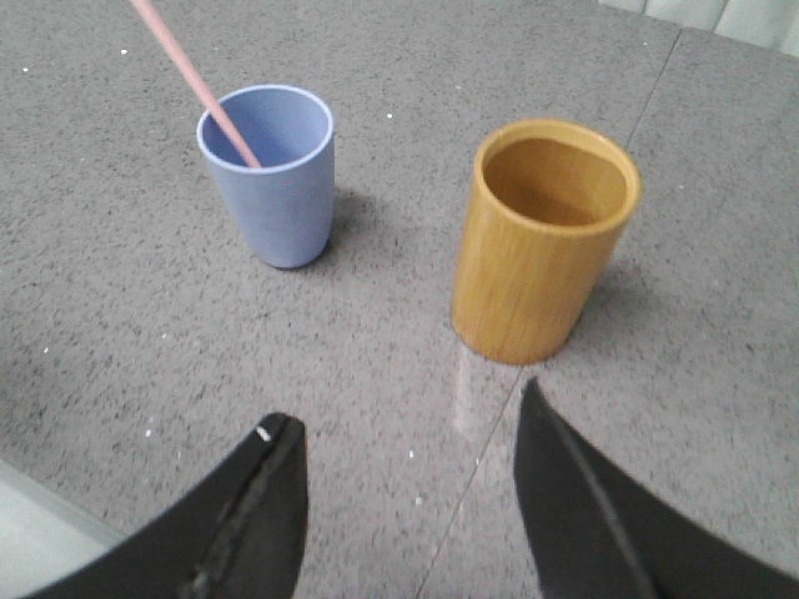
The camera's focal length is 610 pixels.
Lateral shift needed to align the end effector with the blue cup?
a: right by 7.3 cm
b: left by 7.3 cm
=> b
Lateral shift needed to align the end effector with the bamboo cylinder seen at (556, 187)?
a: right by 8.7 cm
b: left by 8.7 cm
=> a
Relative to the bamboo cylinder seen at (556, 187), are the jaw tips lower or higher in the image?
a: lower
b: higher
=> a
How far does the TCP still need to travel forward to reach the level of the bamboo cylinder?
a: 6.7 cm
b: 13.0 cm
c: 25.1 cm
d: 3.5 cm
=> c
